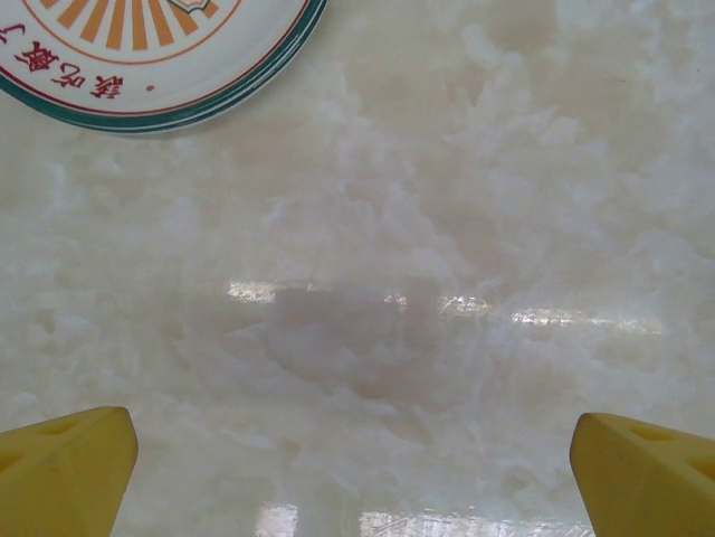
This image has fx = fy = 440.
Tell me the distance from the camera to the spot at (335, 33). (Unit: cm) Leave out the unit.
22.5
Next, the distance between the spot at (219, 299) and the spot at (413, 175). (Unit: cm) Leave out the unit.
12.0
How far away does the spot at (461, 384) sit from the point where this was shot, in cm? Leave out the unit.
23.0
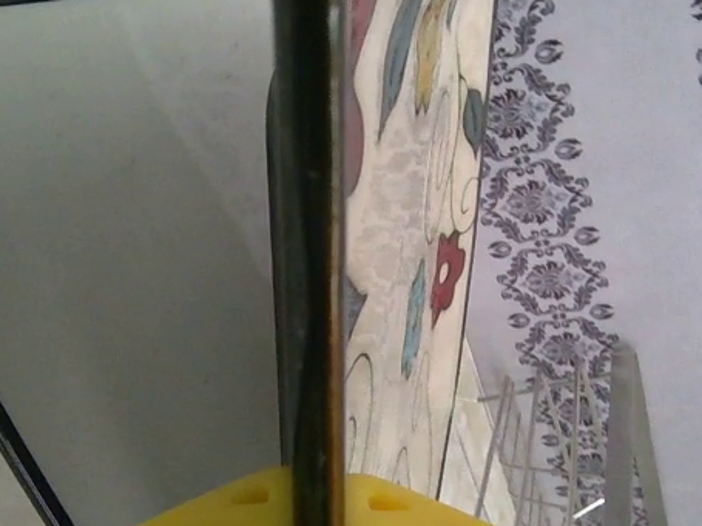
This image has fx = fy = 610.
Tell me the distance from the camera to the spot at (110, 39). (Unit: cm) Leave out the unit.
19.1
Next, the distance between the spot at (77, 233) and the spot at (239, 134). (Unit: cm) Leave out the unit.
9.3
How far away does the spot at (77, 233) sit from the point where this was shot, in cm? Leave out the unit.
17.1
